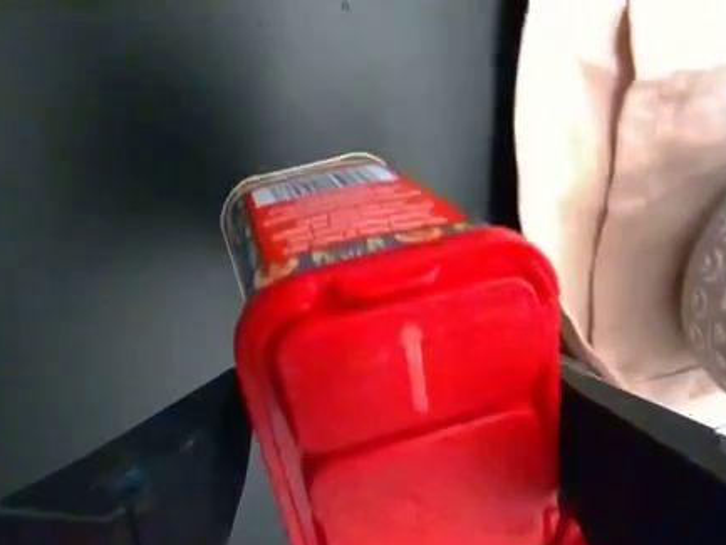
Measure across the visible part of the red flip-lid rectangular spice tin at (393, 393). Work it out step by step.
Real size ≈ 4.7 cm
Endpoints: (250, 419), (559, 364)
Apparent size = √((559 − 250)² + (419 − 364)²) = 314 px
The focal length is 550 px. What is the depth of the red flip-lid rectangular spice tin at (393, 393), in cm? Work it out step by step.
Depth = focal length × real size ÷ apparent size = 550 × 4.7 ÷ 314 = 8.2 cm
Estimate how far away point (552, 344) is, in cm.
8.2
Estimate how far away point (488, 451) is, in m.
0.085
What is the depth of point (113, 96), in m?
0.130
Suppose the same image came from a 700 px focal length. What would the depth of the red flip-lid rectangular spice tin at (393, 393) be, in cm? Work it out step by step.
Depth = focal length × real size ÷ apparent size = 700 × 4.7 ÷ 314 = 10.5 cm
